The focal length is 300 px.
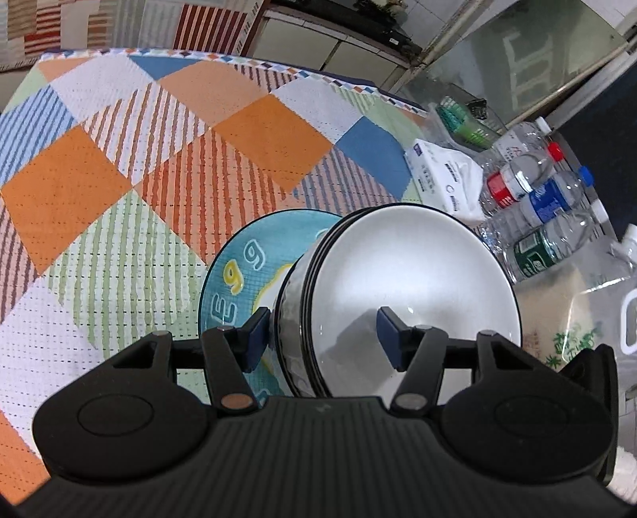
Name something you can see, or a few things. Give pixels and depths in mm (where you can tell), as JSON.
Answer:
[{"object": "clear bag", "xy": [577, 314]}, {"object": "white tissue pack", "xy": [441, 179], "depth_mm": 393}]

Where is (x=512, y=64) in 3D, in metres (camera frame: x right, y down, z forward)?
(0.619, -0.588, 0.682)

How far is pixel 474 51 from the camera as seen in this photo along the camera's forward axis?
0.79m

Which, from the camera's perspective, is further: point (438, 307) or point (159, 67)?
point (159, 67)

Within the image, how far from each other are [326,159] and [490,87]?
0.79 meters

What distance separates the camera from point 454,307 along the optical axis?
0.15m

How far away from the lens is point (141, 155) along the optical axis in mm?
261

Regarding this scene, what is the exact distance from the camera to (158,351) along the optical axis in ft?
0.26

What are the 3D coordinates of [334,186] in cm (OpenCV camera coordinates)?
(1.5, -7.2, 36.3)

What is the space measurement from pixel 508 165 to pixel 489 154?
61 mm

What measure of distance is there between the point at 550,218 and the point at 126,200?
545 mm

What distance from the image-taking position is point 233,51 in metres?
0.99

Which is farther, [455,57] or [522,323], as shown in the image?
[455,57]

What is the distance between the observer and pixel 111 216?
222 millimetres

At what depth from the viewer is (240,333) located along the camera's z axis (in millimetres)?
105

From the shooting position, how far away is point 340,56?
1.14 m

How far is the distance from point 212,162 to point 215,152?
1.6 cm

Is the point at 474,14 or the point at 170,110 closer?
the point at 170,110
